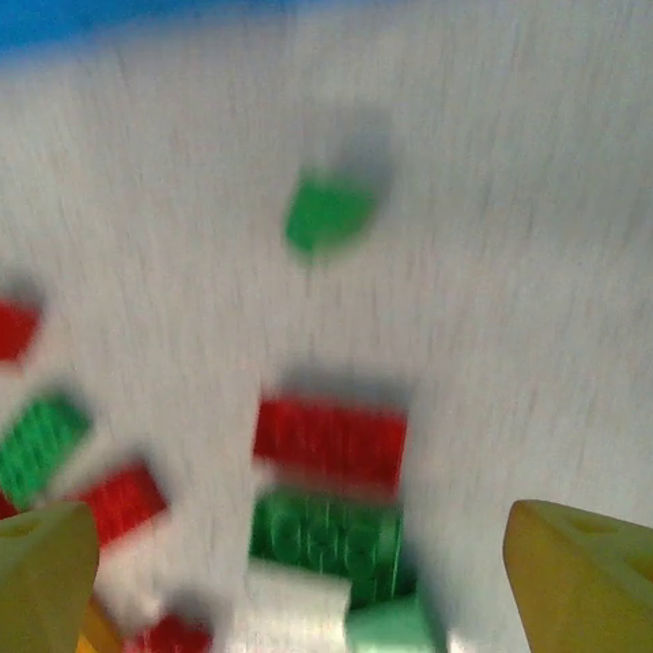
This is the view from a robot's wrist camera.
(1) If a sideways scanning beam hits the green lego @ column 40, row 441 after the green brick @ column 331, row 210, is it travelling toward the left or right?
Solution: left
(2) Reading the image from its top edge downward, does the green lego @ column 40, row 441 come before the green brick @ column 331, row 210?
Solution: no
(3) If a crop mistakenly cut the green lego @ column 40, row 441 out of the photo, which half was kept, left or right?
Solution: right
